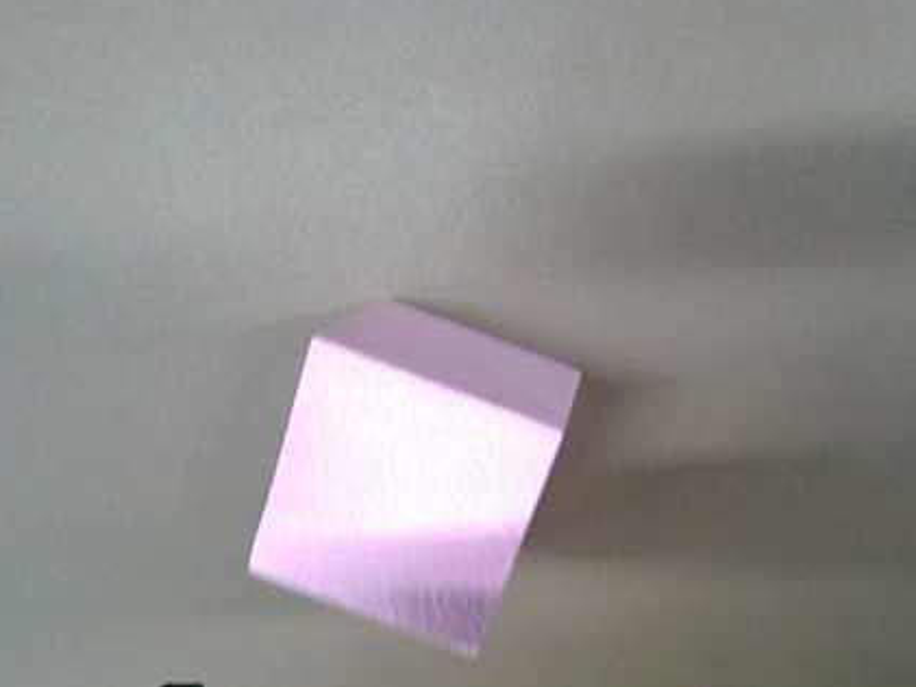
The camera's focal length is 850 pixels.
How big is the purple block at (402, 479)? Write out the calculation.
Real span ≈ 7.9 cm
Opposite edges: (353, 612), (460, 327)
Span in the image = sqrt((460 - 353)^2 + (612 - 327)^2) = 304 px
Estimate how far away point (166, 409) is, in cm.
25.7
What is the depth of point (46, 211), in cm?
24.4
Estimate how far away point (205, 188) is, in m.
0.237
